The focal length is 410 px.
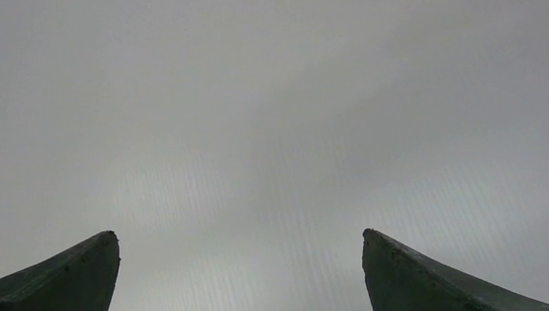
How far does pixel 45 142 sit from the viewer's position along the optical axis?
0.406 m

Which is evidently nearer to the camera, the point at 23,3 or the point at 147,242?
the point at 147,242

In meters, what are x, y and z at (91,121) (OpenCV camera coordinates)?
(-0.179, -0.033, 0.390)

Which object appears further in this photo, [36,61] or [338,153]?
[36,61]

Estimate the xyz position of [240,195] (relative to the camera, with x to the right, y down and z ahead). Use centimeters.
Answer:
(-2.7, 3.2, 32.0)

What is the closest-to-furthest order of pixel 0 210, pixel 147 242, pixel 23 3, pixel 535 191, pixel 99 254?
pixel 99 254, pixel 535 191, pixel 147 242, pixel 0 210, pixel 23 3

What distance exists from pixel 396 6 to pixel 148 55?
220 millimetres

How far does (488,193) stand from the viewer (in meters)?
0.266

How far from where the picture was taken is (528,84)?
0.895 feet

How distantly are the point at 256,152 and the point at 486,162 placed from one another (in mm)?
158

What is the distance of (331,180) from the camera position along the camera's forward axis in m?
0.300

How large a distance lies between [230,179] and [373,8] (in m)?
0.170

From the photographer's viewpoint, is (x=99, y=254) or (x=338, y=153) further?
(x=338, y=153)

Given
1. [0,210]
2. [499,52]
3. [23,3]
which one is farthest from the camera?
[23,3]

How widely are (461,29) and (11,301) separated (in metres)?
0.305

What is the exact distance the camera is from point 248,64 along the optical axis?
0.344 meters

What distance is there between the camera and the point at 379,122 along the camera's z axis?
0.978ft

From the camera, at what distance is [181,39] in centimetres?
37.5

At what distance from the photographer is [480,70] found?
28.4cm

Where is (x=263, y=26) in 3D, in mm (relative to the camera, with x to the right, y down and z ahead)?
(-10, -108, 348)

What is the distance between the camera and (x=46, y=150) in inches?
15.81

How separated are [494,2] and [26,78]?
44.7 centimetres
